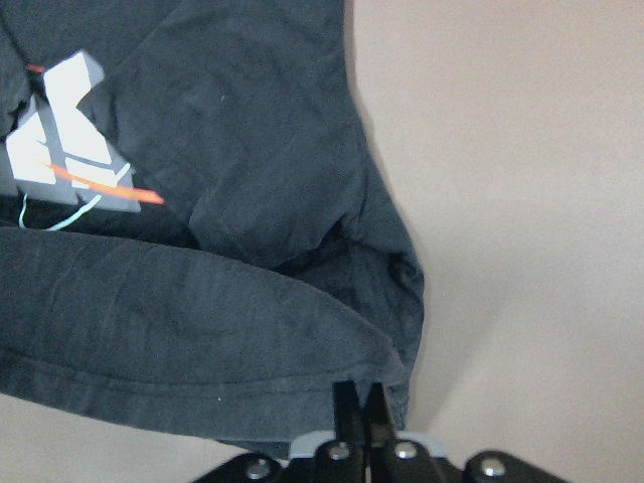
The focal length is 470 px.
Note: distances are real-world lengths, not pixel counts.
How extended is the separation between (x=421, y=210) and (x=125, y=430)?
10.86 inches

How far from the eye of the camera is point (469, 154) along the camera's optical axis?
1.069ft

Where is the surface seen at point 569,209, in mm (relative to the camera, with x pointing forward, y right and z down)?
(310, 164, -20)

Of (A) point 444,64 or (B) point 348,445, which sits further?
(A) point 444,64

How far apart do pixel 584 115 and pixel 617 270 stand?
10.6 centimetres

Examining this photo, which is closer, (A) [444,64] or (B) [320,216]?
(B) [320,216]

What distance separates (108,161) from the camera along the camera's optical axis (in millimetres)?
333

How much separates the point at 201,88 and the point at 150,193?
82 mm

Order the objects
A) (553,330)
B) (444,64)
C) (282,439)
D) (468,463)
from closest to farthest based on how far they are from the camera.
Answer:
1. (468,463)
2. (282,439)
3. (553,330)
4. (444,64)

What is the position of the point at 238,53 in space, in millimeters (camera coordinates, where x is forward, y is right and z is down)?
(323, -58, -129)

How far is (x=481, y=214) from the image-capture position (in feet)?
1.050

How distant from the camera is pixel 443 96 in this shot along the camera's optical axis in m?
0.334

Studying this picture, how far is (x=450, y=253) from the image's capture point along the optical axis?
12.66 inches

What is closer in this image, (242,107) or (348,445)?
(348,445)

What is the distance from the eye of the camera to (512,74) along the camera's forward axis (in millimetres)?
326

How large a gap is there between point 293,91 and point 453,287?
174 millimetres

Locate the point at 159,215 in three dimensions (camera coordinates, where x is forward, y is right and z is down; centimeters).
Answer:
(33.0, -11.6, -1.7)

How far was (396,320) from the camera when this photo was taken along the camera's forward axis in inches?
11.56

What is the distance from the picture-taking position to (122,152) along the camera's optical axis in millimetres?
323

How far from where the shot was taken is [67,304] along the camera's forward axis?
255 millimetres

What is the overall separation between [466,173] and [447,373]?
0.454ft

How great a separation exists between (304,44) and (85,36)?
0.165m

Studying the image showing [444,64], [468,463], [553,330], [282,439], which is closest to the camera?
[468,463]
